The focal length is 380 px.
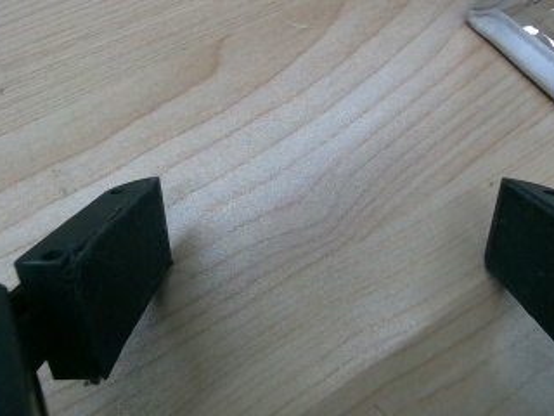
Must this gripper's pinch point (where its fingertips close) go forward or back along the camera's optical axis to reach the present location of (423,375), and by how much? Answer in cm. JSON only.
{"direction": "back", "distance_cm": 2.5}

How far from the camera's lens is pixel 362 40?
129 millimetres

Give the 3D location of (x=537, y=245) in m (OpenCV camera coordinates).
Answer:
(0.050, 0.007, 0.068)

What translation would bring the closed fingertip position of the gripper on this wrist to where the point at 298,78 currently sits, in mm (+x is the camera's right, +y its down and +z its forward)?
(-10, -45, 13)

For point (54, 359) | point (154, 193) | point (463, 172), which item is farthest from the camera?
point (463, 172)

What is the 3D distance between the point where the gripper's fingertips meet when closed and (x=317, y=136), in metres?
0.025

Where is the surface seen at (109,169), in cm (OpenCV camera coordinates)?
(-4.9, -1.1, 11.4)

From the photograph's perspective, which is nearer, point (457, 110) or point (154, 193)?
point (154, 193)

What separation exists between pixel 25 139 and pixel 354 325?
111mm

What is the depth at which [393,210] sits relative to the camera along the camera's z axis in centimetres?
10.4

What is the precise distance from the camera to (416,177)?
107mm

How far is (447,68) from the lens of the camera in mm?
122

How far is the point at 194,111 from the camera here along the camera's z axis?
121mm

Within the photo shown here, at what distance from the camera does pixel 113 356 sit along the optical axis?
0.070 m

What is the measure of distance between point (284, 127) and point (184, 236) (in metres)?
0.045

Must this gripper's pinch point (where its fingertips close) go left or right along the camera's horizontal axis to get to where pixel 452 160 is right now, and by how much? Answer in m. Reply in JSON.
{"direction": "right", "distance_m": 0.035}

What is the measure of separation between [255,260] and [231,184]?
2.4cm

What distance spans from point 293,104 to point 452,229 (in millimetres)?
61

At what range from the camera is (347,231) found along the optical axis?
102 millimetres

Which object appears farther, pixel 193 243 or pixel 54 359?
pixel 193 243

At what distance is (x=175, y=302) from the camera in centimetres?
9.7

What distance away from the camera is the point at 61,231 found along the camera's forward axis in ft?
0.231

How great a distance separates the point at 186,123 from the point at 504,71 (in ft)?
0.350

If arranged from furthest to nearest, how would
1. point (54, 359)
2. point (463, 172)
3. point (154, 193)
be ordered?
point (463, 172)
point (154, 193)
point (54, 359)

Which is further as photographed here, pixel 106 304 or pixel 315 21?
pixel 315 21

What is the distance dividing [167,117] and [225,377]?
78mm

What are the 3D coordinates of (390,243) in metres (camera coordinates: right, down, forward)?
(0.031, 0.010, 0.100)
